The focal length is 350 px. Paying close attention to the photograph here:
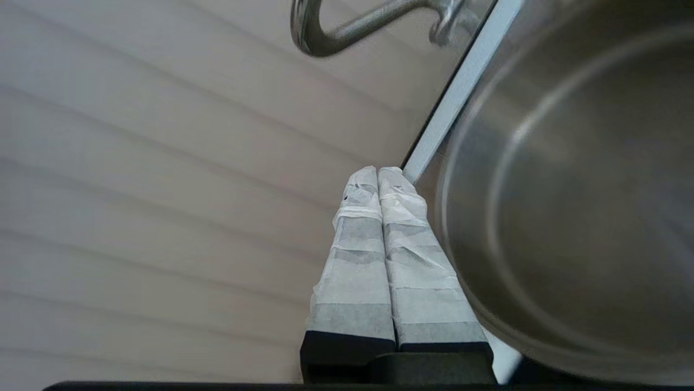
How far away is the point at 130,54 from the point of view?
1.187 feet

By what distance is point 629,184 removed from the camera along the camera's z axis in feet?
1.057

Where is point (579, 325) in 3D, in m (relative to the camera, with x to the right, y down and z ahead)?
(0.207, 0.113, 0.313)

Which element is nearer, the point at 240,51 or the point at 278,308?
the point at 240,51

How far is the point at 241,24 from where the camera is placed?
0.380 meters

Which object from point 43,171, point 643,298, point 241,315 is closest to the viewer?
point 643,298

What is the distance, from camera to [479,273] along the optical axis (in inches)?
14.33

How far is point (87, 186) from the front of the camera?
0.391 m

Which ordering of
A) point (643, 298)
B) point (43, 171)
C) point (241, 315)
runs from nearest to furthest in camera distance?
point (643, 298) → point (43, 171) → point (241, 315)

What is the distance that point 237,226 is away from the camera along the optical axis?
0.455 metres

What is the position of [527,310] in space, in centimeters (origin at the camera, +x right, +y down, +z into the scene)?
(17.5, 10.8, 34.2)

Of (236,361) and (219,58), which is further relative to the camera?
(236,361)

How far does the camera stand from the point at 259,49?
0.393 m

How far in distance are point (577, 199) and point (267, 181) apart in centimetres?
34.9

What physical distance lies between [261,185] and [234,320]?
0.668 ft

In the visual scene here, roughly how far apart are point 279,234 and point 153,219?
153 mm

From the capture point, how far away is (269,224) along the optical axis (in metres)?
0.467

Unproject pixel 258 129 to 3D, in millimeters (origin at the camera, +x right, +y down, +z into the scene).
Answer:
(-106, -83, 423)

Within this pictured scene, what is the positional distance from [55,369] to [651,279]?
2.168ft

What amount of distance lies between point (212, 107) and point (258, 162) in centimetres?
8.1

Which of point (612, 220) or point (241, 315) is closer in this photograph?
point (612, 220)

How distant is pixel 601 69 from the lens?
1.169 feet

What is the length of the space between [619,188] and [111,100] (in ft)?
1.689
